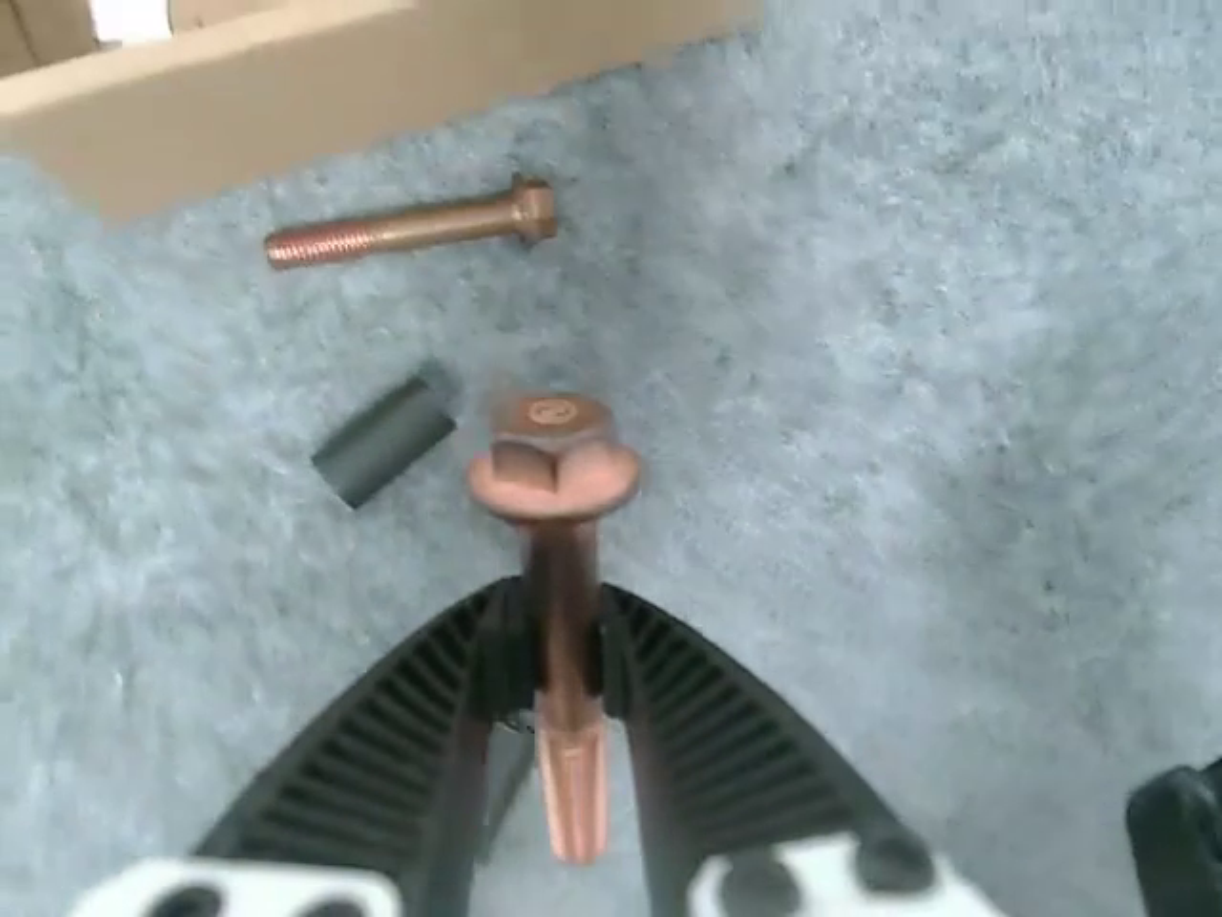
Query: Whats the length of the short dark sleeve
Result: About 3.5cm
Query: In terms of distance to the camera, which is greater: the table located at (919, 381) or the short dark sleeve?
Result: The table
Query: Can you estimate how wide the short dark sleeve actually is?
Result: About 1.8cm
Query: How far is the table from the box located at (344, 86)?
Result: About 18.2cm
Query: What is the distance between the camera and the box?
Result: About 19.0cm
